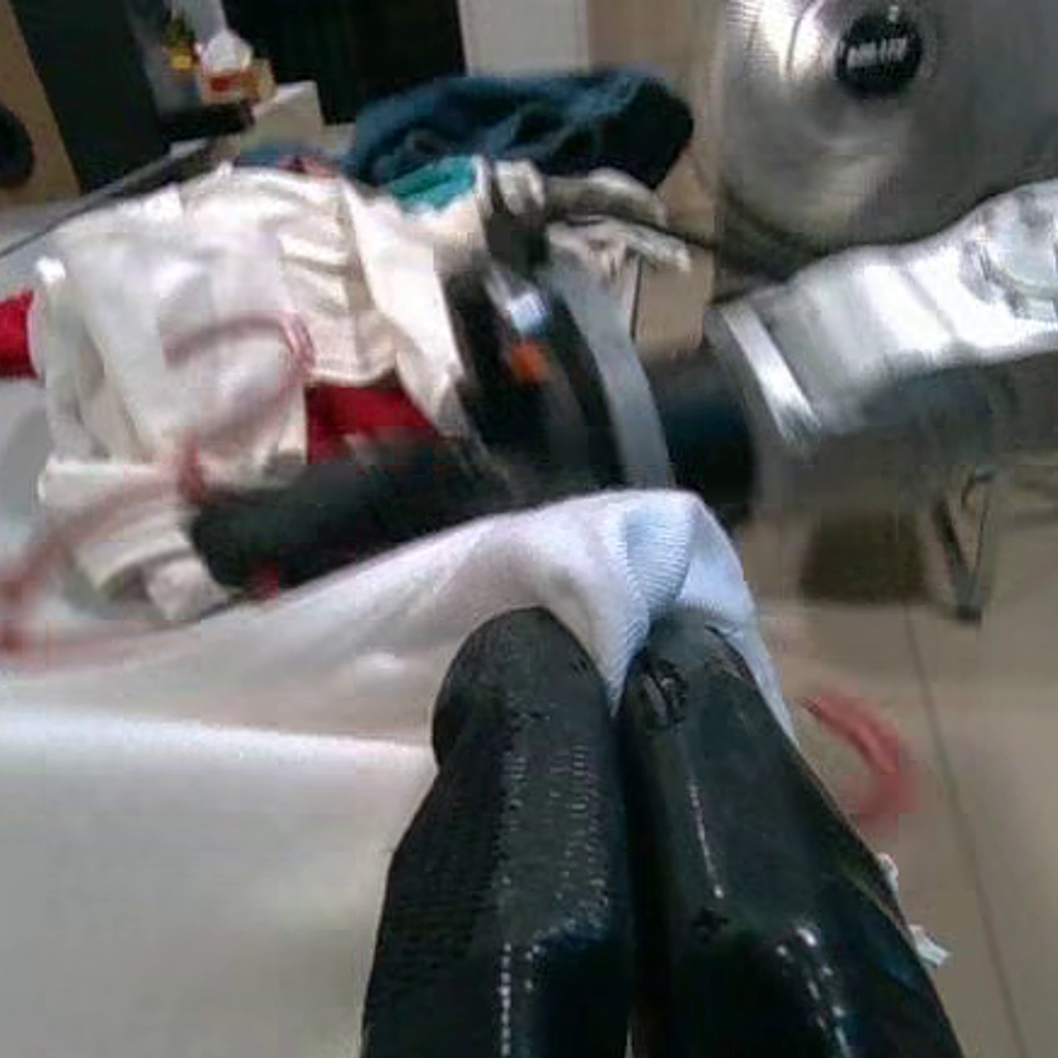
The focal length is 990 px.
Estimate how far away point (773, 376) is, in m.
0.235
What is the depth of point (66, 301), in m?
0.497
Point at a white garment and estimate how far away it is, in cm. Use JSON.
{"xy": [153, 284], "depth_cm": 48.9}
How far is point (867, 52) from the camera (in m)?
1.052
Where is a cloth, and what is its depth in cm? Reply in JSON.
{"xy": [572, 122], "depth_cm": 70.8}
